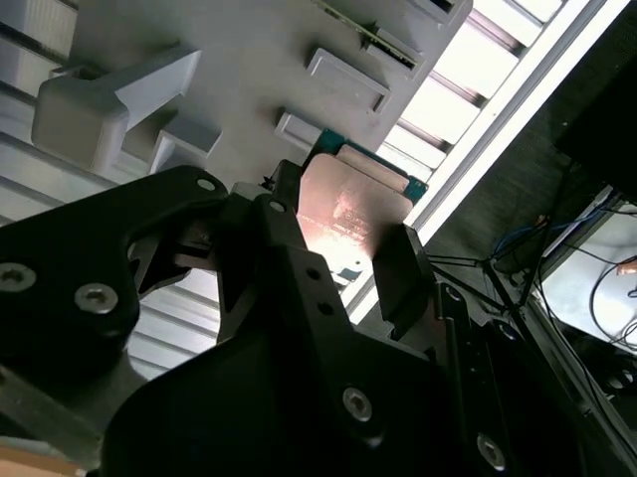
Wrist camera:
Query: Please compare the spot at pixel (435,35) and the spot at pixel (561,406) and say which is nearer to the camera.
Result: That would be the spot at pixel (561,406).
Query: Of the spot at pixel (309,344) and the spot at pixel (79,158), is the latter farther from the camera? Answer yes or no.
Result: Yes.
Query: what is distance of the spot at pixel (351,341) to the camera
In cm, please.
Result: Somewhere near 7.4 cm.
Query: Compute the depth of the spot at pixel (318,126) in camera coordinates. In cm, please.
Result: Its depth is about 28.8 cm.
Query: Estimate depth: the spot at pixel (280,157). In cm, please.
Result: I'd say 30.2 cm.
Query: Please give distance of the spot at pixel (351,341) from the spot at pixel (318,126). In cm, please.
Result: Roughly 23.6 cm.
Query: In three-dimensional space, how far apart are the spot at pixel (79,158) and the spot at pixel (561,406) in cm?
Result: Approximately 17.8 cm.
